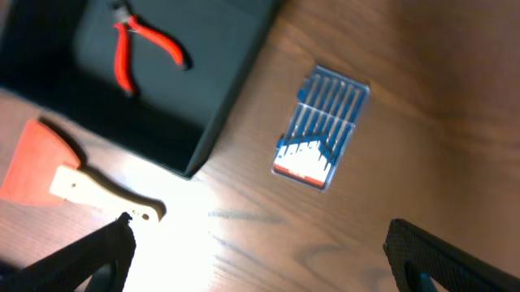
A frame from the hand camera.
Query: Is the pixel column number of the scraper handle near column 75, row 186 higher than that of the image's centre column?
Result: no
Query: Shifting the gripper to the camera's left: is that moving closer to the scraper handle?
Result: yes
